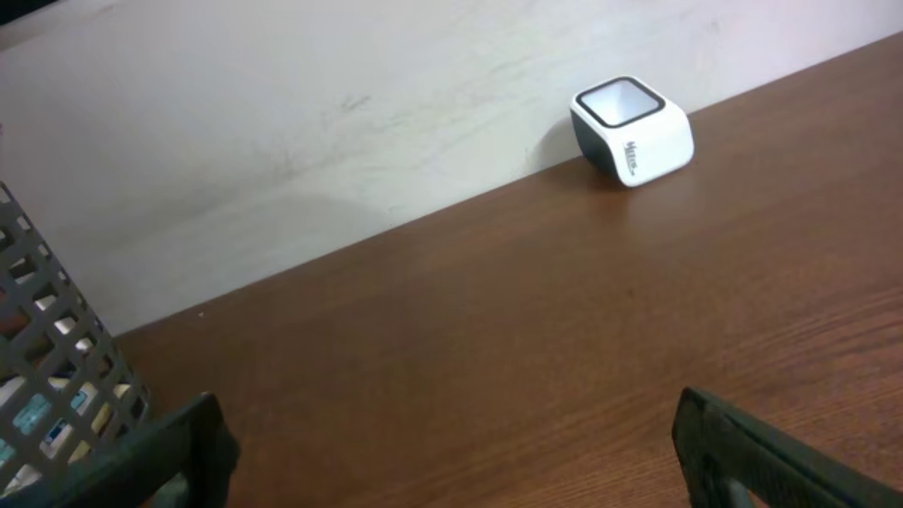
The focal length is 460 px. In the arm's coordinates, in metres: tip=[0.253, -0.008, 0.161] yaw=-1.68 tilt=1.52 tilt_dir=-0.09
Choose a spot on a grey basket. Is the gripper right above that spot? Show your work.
Grey basket: at (58, 347)
Going straight down, the gripper lands: below the picture
Gap right in the picture ≈ -0.317 m
Gap up in the picture ≈ 0.185 m
Picture right, in the arm's axes = (cos(yaw), sin(yaw)) = (cos(-1.68), sin(-1.68)) = (-0.109, -0.994)
Picture up, in the arm's axes = (-sin(yaw), cos(yaw)) = (0.994, -0.109)
Move = gap right * picture right + gap up * picture up = -0.317 * (-0.109, -0.994) + 0.185 * (0.994, -0.109) = (0.218, 0.295) m
Target = tip + move = (0.253, -0.008) + (0.218, 0.295) = (0.471, 0.287) m
Length of the move = sqrt(0.218^2 + 0.295^2) = 0.367 m
Lined up (within 0.02 m)? 0.367 >= 0.02, so no
